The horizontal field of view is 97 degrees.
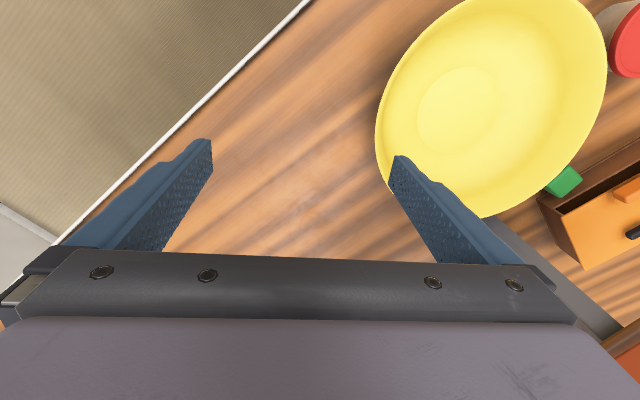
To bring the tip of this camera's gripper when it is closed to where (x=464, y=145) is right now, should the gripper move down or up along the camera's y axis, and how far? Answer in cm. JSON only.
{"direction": "up", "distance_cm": 5.1}

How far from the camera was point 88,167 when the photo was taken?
46.47 inches

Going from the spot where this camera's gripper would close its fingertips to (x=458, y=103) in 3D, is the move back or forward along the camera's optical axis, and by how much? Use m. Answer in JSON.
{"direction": "forward", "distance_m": 0.172}

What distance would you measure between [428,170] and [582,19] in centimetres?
21.4

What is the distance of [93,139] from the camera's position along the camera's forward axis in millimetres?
1128

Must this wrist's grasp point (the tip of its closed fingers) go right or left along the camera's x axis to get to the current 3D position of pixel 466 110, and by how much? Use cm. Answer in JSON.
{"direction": "right", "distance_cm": 20.8}

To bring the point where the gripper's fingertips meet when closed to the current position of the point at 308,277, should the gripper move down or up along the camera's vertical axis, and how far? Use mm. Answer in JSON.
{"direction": "down", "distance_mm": 47}

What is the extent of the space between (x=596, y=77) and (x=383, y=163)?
0.807 feet

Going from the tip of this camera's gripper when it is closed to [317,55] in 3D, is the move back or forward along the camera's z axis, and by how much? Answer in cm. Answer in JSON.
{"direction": "forward", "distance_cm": 13.9}

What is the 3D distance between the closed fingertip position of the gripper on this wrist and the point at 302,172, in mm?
212

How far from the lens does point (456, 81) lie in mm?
365

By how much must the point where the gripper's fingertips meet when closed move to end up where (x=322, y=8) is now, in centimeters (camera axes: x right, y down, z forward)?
(1.4, -19.0, 11.6)

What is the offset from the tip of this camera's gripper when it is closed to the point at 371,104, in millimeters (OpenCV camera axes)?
(79, -100, 172)

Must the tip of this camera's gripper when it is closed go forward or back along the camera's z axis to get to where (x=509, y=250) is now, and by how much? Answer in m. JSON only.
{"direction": "back", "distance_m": 0.093}

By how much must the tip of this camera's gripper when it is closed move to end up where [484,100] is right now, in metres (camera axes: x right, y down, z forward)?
(0.230, -0.106, 0.173)

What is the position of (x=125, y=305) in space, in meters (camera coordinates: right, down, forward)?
(-0.041, 0.022, 0.060)

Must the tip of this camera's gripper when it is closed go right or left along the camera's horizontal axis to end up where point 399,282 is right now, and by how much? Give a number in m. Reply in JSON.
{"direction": "right", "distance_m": 0.032}

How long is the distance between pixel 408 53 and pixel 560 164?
0.25 m

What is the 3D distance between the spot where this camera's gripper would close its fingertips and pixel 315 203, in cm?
24.0

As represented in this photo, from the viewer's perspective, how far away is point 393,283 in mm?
75
